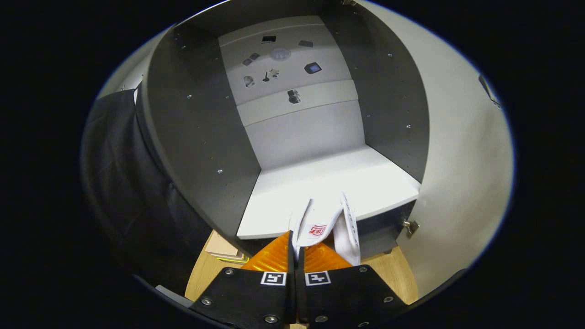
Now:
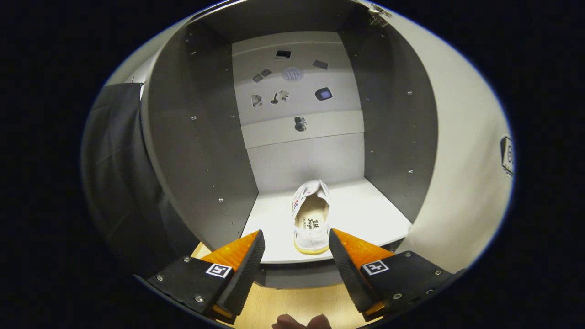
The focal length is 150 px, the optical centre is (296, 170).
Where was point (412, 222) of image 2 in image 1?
[420, 181]
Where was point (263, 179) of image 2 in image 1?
[264, 155]
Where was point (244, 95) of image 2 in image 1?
[236, 78]
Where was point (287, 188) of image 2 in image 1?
[288, 161]
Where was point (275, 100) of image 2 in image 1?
[266, 78]
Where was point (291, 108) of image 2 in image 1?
[283, 83]
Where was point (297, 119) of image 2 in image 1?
[290, 92]
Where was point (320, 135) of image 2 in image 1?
[315, 105]
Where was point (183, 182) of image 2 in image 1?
[183, 152]
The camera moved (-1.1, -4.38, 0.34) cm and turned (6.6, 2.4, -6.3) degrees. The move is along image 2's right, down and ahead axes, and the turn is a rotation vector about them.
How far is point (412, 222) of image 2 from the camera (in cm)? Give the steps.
Match in image 1: (420, 181)
Lens distortion: too large to triangulate
Depth ≈ 21.0 cm
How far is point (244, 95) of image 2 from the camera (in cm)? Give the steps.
Match in image 1: (236, 78)
Lens distortion: too large to triangulate
Depth ≈ 35.9 cm
